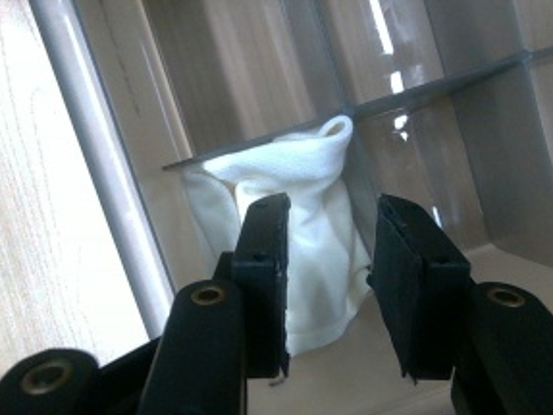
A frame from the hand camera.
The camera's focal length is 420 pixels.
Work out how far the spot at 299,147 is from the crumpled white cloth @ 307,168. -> Somewhere around 0.7 cm.
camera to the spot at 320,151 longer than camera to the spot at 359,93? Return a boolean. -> false
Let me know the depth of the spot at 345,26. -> Estimated at 17.5 cm.
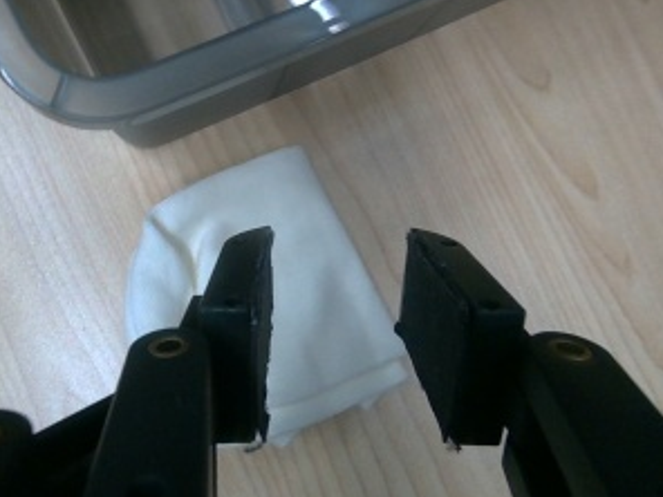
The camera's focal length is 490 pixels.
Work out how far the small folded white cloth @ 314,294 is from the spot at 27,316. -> Somewhere around 10.1 cm.
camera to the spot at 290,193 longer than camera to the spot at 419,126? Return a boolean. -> false
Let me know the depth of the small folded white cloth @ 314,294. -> Estimated at 16.6 cm.
